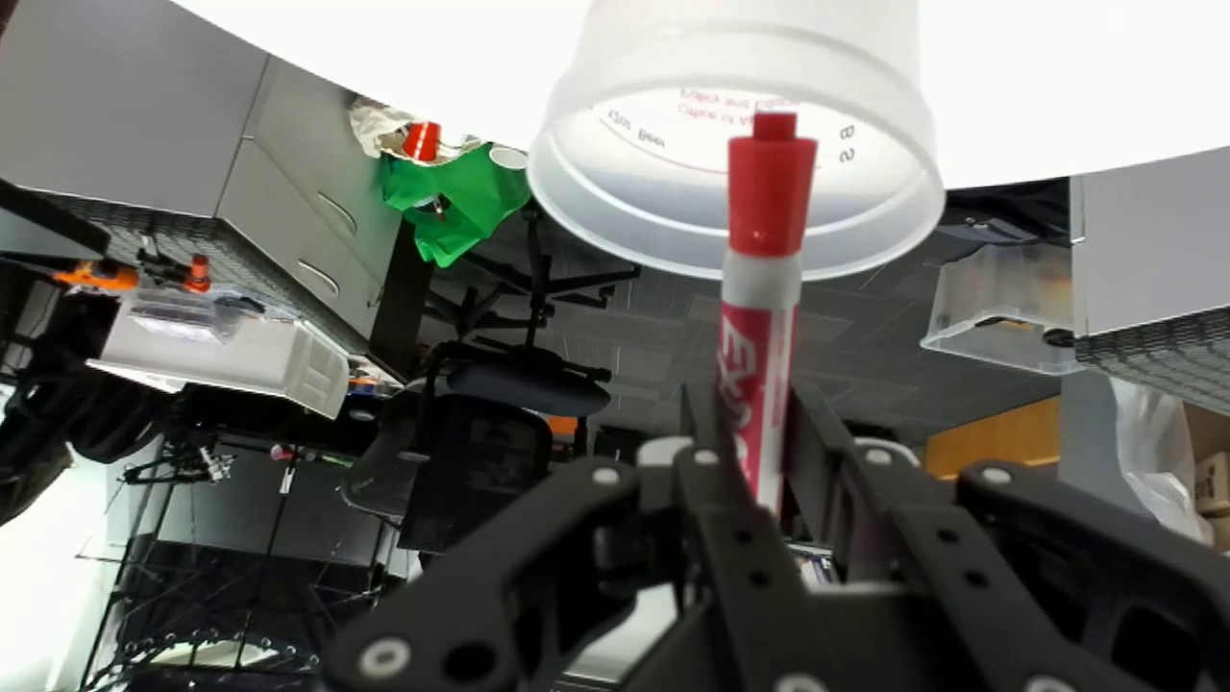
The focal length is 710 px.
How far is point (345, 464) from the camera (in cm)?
456.2
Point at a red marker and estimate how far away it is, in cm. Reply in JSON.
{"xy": [771, 155], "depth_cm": 13.7}
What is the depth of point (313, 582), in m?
4.439
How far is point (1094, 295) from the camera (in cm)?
102.8
